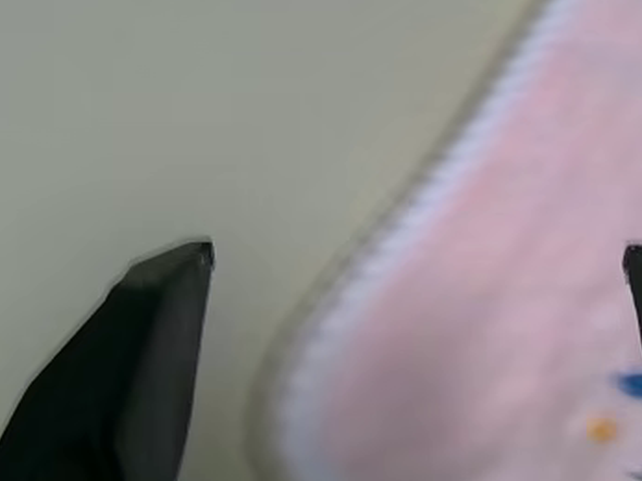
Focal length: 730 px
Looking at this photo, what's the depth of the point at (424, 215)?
24.9 centimeters

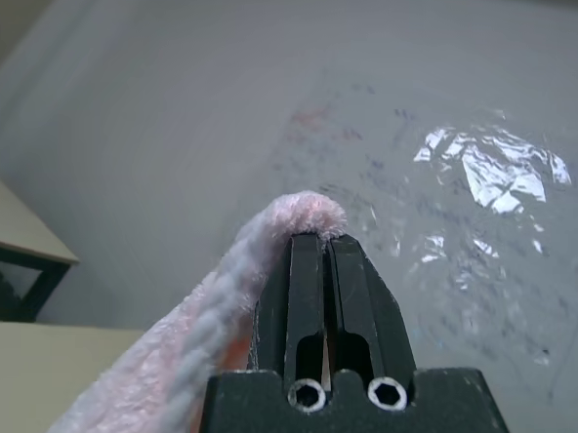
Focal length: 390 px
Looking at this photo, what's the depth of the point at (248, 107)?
167.6 centimeters

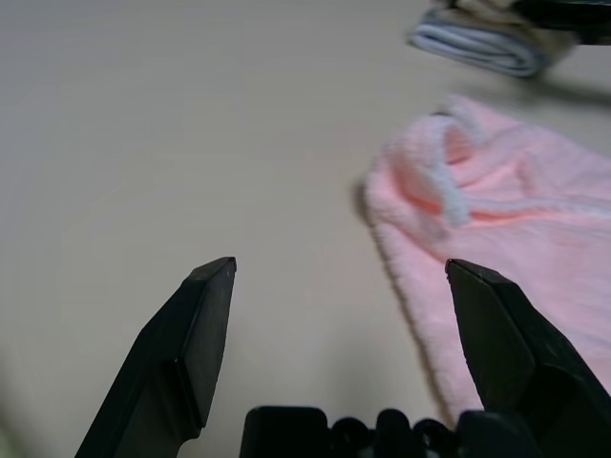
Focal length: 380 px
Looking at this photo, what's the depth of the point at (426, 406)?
17.5 centimeters

